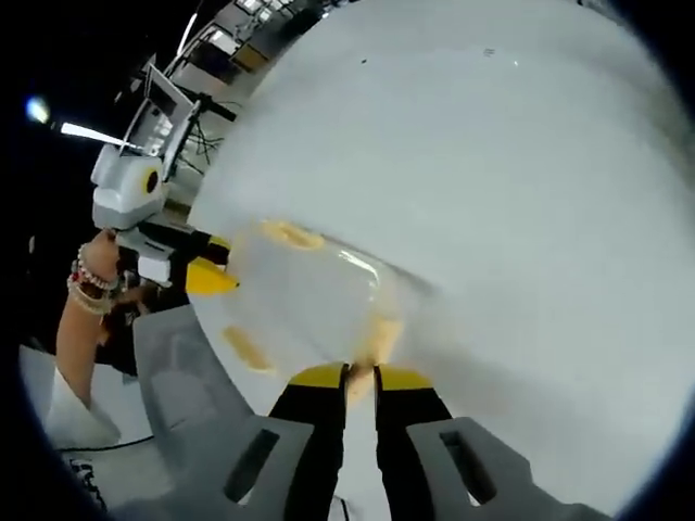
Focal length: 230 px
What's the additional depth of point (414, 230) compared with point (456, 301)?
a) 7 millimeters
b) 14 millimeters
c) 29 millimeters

c)

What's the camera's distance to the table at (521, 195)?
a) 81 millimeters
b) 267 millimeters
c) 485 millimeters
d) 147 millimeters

d)

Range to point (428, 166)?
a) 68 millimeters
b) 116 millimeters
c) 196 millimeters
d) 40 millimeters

c)

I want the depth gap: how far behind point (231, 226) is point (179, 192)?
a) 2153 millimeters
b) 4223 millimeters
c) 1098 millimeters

c)

